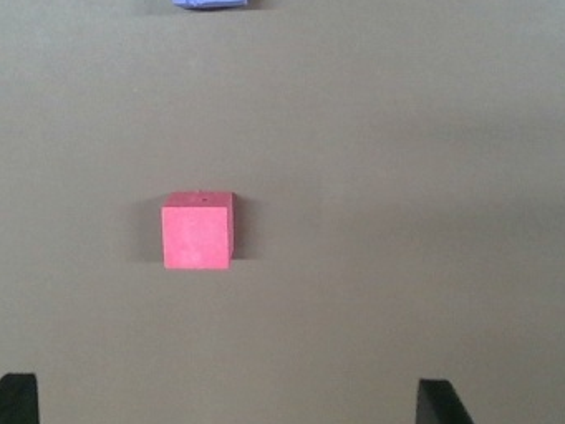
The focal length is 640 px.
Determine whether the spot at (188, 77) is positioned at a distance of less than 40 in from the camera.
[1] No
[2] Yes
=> [2] Yes
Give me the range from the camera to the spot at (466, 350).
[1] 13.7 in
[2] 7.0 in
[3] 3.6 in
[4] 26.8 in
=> [4] 26.8 in
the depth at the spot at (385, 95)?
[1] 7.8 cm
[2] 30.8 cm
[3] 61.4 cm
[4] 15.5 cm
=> [3] 61.4 cm
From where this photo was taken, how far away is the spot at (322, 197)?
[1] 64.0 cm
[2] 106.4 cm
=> [1] 64.0 cm
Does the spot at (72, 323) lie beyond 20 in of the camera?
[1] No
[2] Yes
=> [2] Yes
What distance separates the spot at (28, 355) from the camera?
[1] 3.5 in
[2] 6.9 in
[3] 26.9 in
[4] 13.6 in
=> [3] 26.9 in
